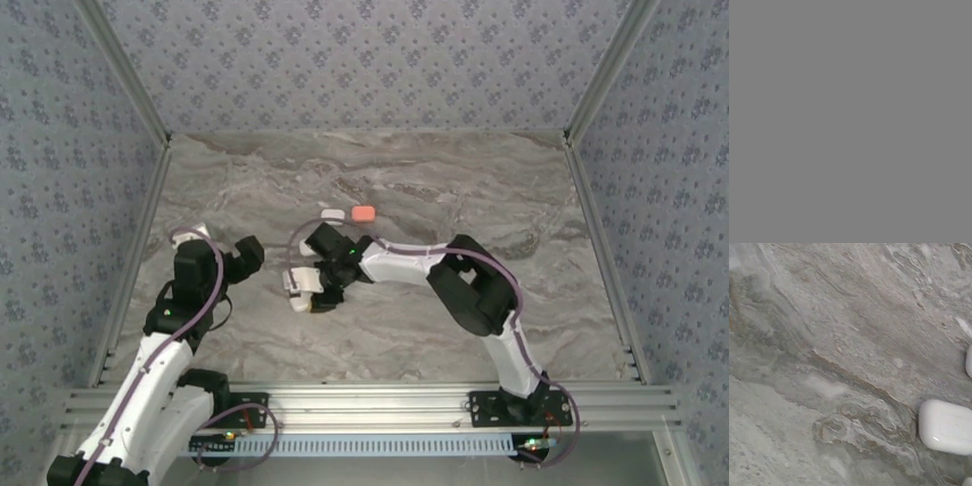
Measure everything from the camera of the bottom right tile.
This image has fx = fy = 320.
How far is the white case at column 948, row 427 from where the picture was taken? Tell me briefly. Approximately 27.9cm.
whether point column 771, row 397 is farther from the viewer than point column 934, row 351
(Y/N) N
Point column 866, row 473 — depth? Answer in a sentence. It's 25.4cm away.
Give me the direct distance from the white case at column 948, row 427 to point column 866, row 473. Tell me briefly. About 8.3cm.
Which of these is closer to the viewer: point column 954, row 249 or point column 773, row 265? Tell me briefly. Point column 773, row 265, it seems.
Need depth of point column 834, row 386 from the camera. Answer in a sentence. Its depth is about 26.9cm.
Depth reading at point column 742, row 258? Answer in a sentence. It's about 27.5cm away.
